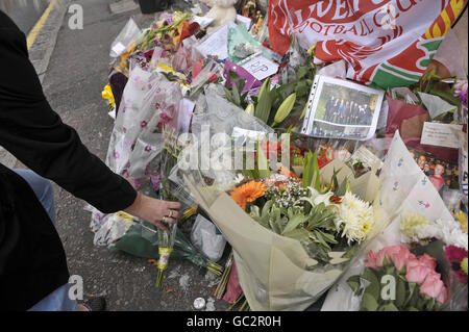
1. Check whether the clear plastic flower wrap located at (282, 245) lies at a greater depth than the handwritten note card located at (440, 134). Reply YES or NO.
NO
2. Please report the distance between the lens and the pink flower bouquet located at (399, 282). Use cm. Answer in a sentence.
The camera depth at the pink flower bouquet located at (399, 282) is 86.5 cm.
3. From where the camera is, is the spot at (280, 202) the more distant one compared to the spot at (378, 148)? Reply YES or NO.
NO
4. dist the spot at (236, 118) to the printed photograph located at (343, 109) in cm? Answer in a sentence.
The distance of the spot at (236, 118) from the printed photograph located at (343, 109) is about 34.7 cm.
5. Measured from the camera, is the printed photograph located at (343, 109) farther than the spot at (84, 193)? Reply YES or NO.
YES
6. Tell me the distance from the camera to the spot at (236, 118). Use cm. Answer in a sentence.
In camera coordinates, the spot at (236, 118) has a depth of 129.4 cm.
